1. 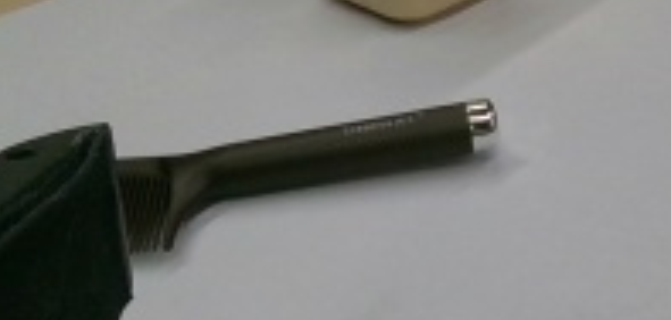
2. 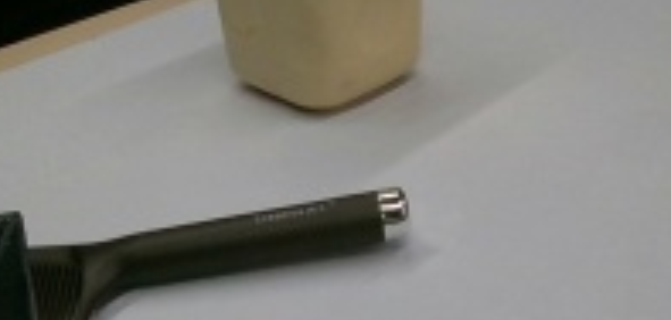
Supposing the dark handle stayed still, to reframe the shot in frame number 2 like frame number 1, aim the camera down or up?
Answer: down
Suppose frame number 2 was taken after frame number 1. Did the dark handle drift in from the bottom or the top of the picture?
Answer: the top
